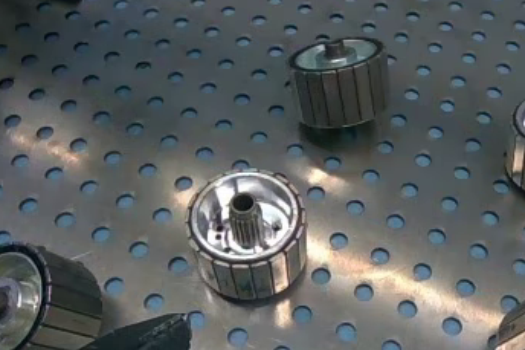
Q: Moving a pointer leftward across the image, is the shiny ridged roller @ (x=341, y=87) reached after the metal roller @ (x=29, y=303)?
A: No
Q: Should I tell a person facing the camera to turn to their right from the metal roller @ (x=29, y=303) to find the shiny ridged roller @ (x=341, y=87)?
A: No
